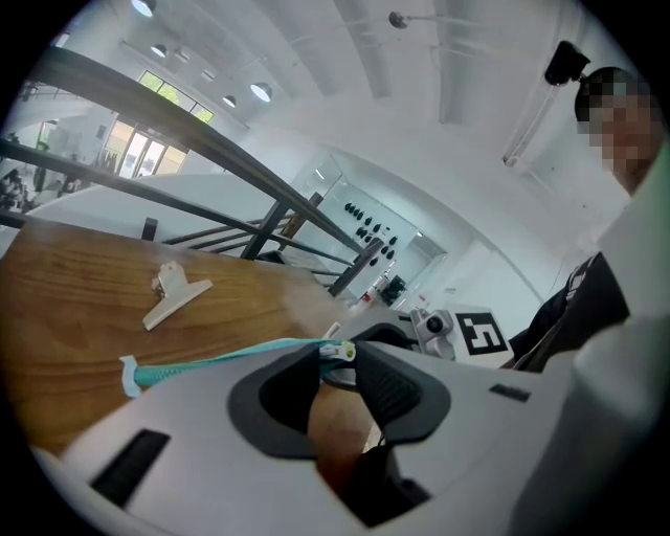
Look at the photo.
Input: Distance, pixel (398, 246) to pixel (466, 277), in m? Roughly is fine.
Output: 2.01m
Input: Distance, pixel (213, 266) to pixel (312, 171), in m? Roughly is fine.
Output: 3.74m
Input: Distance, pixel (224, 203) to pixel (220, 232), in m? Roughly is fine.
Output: 0.42m
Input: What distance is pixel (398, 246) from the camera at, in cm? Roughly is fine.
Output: 378cm
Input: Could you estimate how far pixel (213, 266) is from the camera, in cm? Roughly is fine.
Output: 36cm
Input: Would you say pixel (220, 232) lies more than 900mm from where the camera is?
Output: yes
